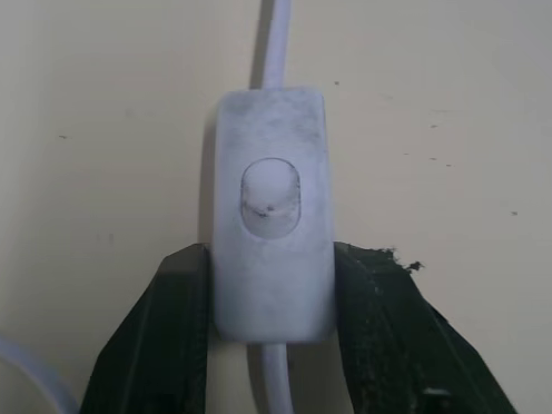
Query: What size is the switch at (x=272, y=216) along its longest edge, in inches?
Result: Approximately 0.7 inches.
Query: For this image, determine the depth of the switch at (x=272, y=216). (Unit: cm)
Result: Approximately 8.9 centimetres.
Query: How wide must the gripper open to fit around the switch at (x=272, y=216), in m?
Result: Just about 0.012 metres.
